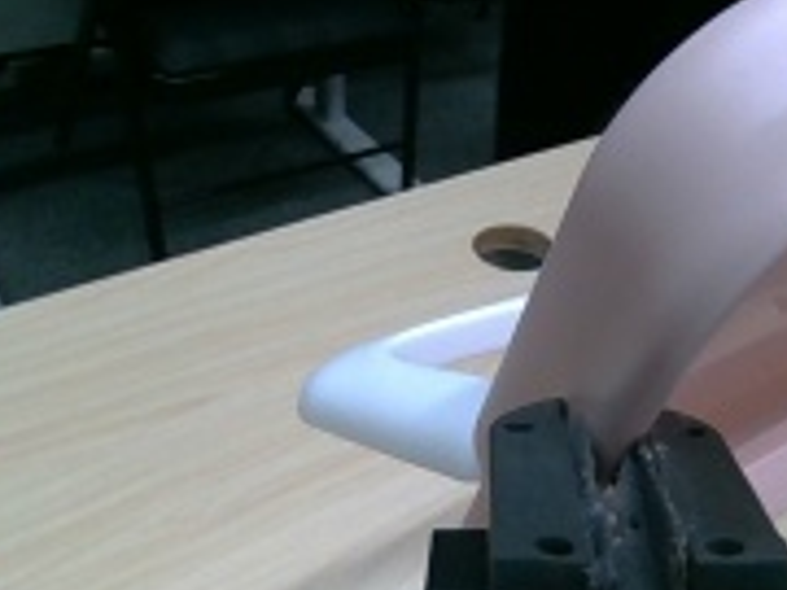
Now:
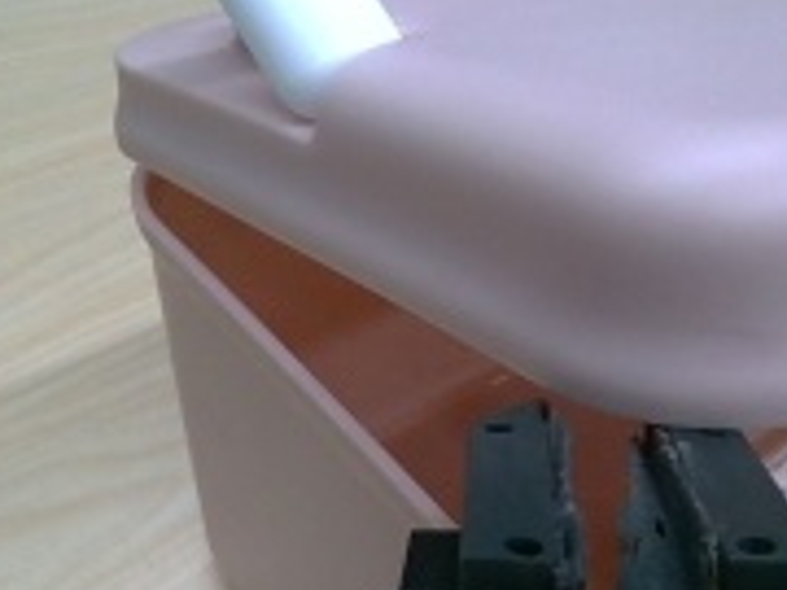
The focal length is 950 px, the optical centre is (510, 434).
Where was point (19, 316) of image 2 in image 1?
out of view
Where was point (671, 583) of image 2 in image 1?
on the gripper
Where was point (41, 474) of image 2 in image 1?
out of view
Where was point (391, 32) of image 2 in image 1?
out of view
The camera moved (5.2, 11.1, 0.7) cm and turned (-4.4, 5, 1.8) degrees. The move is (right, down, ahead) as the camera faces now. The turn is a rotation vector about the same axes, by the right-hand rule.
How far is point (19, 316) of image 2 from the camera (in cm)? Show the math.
Match in image 1: out of view, so can't triangulate
Depth by eye ≈ 32.9 cm
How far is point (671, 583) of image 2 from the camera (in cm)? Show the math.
Match in image 1: it moves with the camera, so can't triangulate
Depth by eye ≈ 8.5 cm
